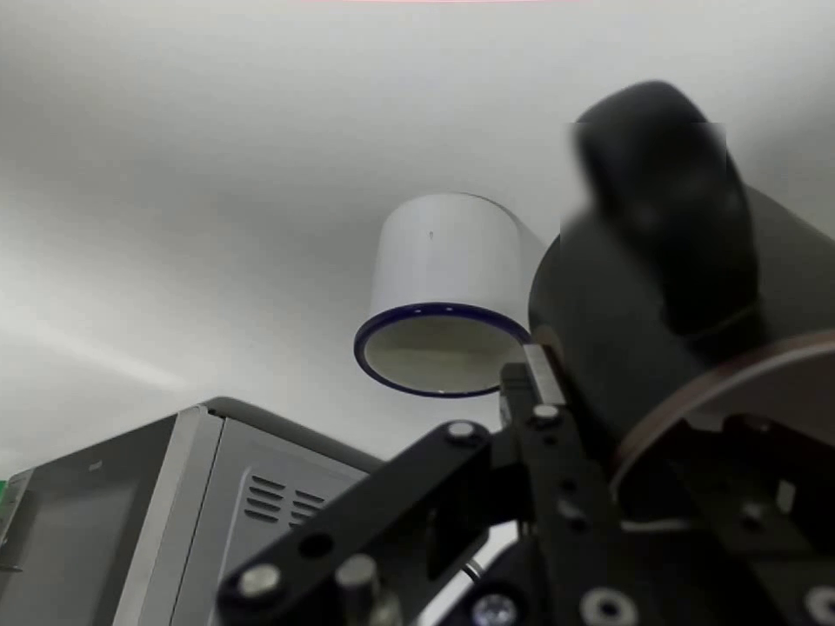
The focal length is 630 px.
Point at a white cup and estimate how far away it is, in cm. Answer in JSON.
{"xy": [450, 252], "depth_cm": 29.7}
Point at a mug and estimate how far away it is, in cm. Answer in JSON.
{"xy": [818, 269], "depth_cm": 13.3}
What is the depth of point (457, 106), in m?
0.28
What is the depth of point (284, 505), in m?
0.52
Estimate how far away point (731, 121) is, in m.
0.28
